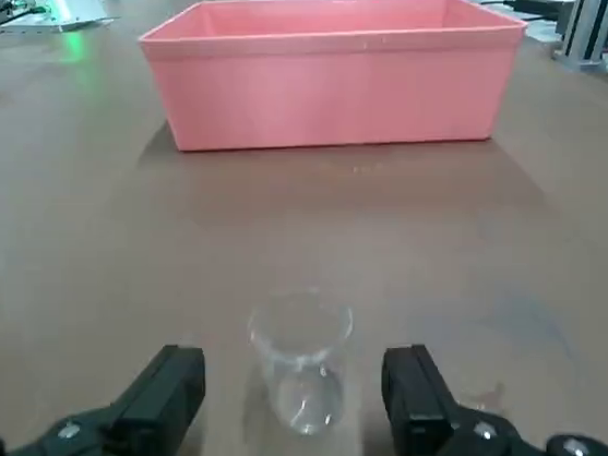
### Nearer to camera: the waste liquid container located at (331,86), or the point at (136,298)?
point at (136,298)

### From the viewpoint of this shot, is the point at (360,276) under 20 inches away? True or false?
True.

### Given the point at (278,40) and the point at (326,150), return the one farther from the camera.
point at (326,150)

